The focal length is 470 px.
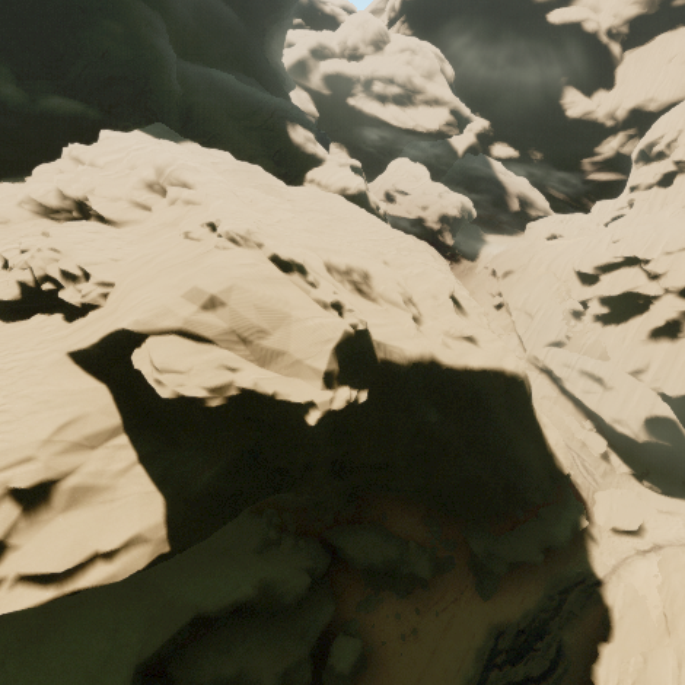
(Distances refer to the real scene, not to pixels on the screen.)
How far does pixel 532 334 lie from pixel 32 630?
41241 millimetres

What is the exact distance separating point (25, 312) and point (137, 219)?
6.73 metres

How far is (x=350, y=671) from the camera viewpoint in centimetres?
2304

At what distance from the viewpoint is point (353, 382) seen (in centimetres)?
1832

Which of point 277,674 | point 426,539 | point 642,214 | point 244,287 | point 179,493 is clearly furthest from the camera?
point 642,214

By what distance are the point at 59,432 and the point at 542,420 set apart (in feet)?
96.5

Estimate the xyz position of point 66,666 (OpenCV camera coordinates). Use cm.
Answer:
(-1023, 1204, 1939)

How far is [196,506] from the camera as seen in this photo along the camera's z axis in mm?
14632

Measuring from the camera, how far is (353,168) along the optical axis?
46.8 m

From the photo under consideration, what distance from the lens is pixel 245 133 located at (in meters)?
44.4

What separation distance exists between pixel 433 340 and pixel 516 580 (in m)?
14.8

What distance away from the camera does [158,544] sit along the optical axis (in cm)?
1316

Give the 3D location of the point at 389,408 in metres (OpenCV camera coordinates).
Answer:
(2.21, 2.91, 21.21)

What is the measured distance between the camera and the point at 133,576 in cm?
2301

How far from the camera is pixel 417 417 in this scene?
885 inches

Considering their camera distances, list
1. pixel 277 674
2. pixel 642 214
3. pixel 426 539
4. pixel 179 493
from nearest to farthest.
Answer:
pixel 179 493, pixel 277 674, pixel 426 539, pixel 642 214

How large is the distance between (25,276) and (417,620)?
23955 millimetres

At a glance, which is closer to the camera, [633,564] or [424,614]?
[424,614]

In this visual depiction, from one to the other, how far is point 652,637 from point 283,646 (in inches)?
747

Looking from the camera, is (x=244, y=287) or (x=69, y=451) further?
(x=244, y=287)

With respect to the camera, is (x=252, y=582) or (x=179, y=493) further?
(x=252, y=582)

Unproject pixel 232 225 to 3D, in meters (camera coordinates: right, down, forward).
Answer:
(-4.53, -4.97, 19.59)

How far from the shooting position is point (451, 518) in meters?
27.7
